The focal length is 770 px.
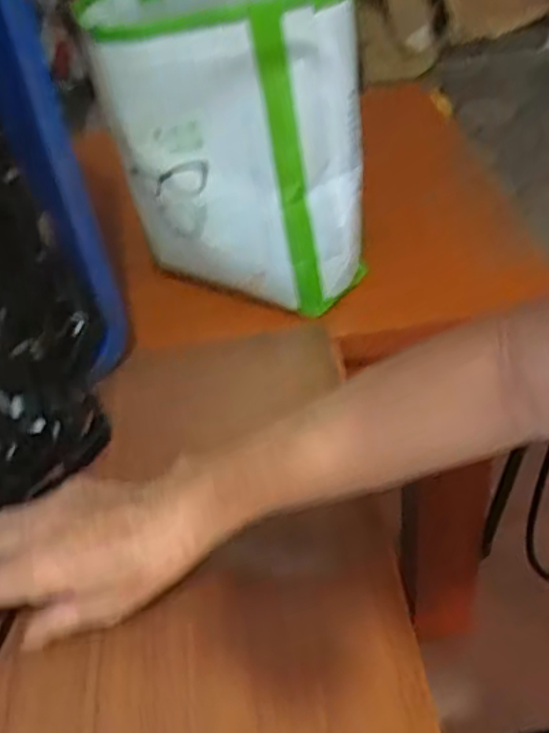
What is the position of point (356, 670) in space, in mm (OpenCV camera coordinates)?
(46, 170, 424)

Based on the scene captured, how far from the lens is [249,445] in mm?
420

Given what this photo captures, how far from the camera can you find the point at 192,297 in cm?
79.2

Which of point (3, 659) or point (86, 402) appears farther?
point (86, 402)

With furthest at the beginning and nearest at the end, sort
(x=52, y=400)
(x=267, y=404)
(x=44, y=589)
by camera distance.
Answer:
1. (x=267, y=404)
2. (x=52, y=400)
3. (x=44, y=589)

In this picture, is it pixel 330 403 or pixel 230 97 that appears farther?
pixel 230 97

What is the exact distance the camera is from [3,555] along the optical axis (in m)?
0.419

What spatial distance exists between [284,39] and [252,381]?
0.872 ft

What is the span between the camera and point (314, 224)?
65.2 cm

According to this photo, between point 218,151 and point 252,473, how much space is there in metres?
0.325

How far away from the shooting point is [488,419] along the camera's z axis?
42.9 centimetres

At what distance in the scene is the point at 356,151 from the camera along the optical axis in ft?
2.127

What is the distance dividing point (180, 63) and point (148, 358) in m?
0.233

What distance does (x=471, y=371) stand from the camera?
42.6 cm

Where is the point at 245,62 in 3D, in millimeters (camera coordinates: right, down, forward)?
(-24, -248, 642)

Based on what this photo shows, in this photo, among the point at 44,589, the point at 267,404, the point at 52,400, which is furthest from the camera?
the point at 267,404

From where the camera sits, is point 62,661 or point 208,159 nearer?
point 62,661

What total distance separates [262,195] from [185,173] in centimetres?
6.6

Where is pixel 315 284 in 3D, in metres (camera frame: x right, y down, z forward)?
(0.036, -0.072, 0.680)

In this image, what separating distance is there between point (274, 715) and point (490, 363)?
22.5 cm

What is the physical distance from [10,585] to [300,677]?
0.167 metres

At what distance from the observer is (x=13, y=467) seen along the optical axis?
0.545m

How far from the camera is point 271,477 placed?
0.419 m
